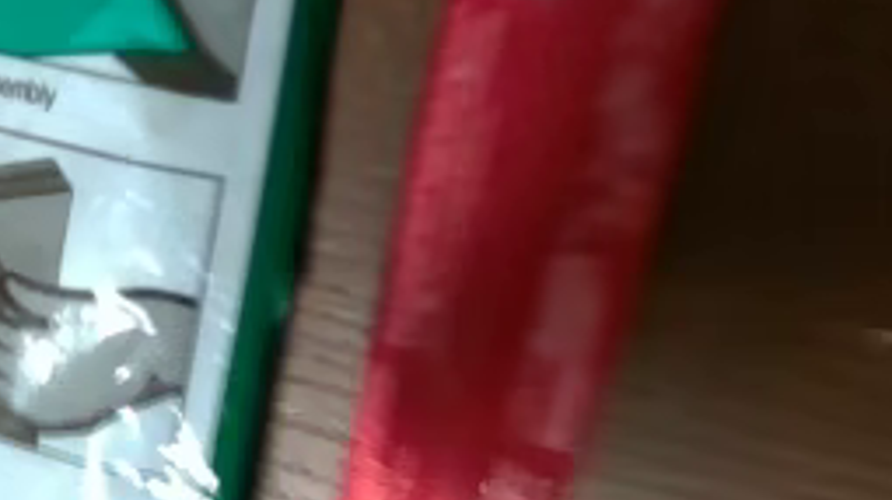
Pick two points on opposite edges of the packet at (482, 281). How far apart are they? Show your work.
Real size ≈ 2.9 cm
Edges: (390, 259), (624, 315)
Apparent size = sqrt((624 - 390)^2 + (315 - 259)^2) = 241 px
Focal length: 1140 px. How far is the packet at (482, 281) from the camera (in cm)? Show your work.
Distance = focal length * real size / apparent size = 1140 * 2.9 / 241 = 13.7 cm
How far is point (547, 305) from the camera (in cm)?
13.6
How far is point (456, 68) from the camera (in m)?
0.133
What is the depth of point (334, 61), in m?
0.141
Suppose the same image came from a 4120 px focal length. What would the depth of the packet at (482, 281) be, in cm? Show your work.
Distance = focal length * real size / apparent size = 4120 * 2.9 / 241 = 49.6 cm
